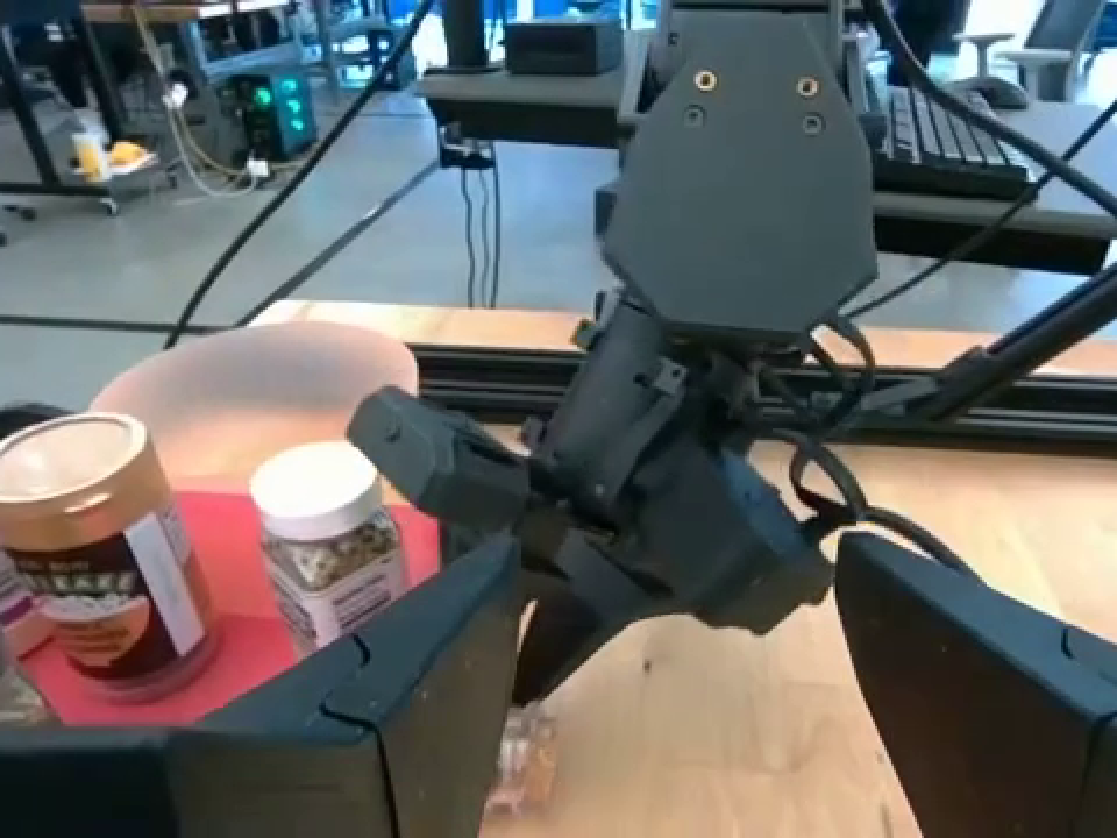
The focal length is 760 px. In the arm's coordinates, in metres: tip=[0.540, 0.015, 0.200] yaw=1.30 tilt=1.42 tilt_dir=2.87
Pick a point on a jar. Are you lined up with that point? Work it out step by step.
Jar: at (329, 534)
Where the gripper would land if lowered vertically: below the image
Error right in the image ≈ -0.107 m
Error up in the image ≈ 0.126 m
Image right, in the arm's axes = (cos(yaw), sin(yaw)) = (cos(1.30), sin(1.30)) = (0.267, 0.964)
Image up, in the arm's axes = (-sin(yaw), cos(yaw)) = (-0.964, 0.267)
Move = error right × image right + error up × image up = -0.107 × (0.267, 0.964) + 0.126 × (-0.964, 0.267) = (-0.150, -0.070) m
Target = tip + move = (0.540, 0.015) + (-0.150, -0.070) = (0.390, -0.055) m
Distance to move = √((-0.150)² + (-0.070)²) = 0.166 m
Lined up (within 0.02 m)? 0.166 ≥ 0.02, so no
